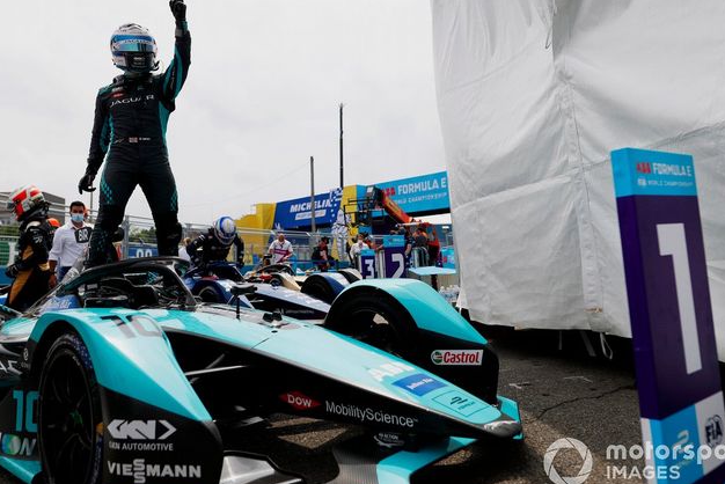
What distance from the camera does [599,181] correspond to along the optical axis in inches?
136

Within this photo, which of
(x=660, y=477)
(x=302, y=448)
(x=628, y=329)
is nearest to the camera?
(x=660, y=477)

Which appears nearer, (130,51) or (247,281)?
(130,51)

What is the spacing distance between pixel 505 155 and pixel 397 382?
9.56 feet

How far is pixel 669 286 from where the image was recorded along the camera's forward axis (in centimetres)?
125

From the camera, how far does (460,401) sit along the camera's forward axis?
1951 mm

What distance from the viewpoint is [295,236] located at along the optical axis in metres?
16.2

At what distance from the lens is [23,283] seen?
4622 mm

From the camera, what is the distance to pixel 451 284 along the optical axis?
844 cm

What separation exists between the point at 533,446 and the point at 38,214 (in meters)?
4.61

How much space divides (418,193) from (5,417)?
2538 cm

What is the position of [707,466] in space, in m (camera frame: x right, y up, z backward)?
(0.81, -0.53, -1.26)

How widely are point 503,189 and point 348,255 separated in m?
12.6

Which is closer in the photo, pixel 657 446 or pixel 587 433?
pixel 657 446

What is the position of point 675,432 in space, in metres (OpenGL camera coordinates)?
(0.70, -0.43, -1.20)

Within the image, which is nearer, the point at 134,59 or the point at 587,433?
the point at 587,433

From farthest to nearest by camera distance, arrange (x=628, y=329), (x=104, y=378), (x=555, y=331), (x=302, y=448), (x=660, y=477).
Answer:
(x=555, y=331)
(x=628, y=329)
(x=302, y=448)
(x=104, y=378)
(x=660, y=477)

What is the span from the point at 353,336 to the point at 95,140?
87.8 inches

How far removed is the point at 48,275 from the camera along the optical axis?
15.5 feet

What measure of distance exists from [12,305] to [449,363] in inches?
159

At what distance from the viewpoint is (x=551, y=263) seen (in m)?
3.98

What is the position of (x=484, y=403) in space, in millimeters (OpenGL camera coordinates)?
(467, -617, -2040)

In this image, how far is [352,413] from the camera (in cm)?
191
